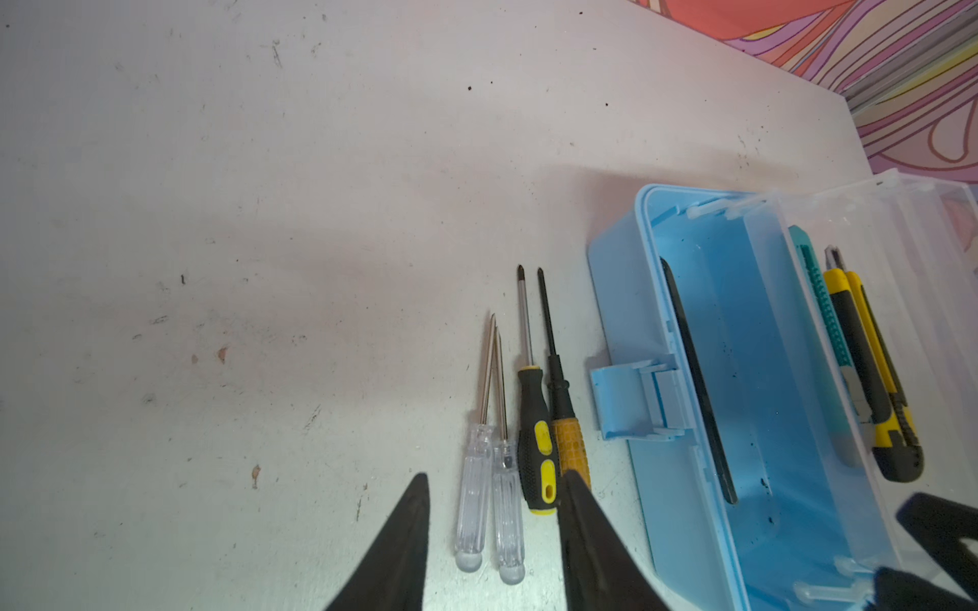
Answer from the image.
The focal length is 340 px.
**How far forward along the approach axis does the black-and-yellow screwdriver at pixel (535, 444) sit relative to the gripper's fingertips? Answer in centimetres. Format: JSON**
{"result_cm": 9.3}

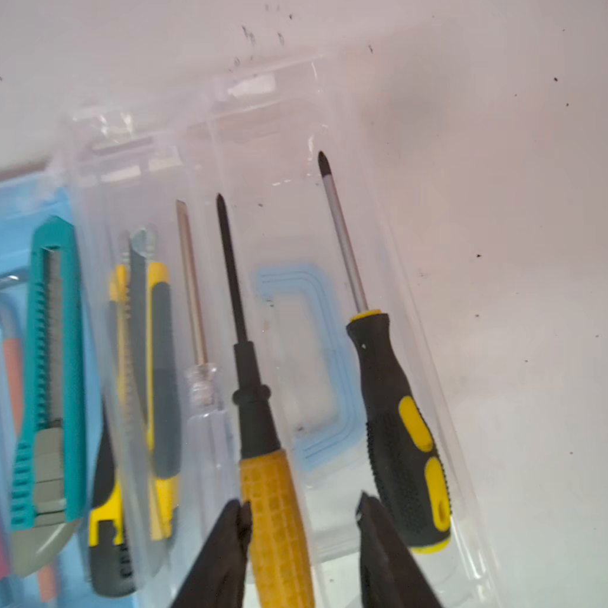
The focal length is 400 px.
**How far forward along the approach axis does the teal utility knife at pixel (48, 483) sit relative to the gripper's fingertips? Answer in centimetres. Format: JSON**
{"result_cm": 6.7}

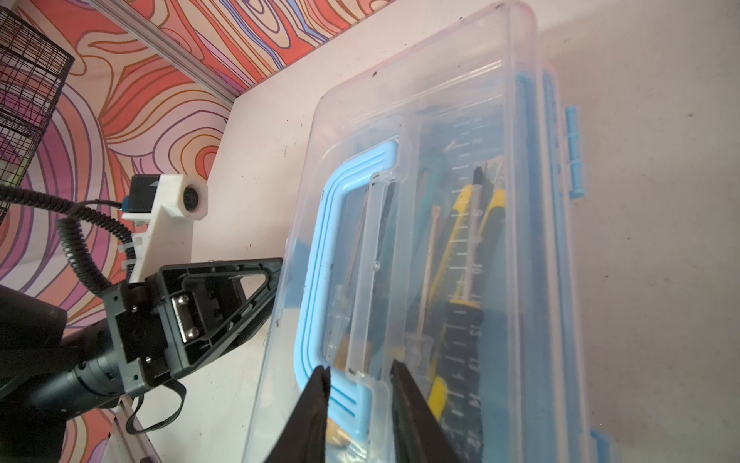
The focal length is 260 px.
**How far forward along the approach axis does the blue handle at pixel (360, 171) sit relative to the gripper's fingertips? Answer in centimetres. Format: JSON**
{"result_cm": 8.1}

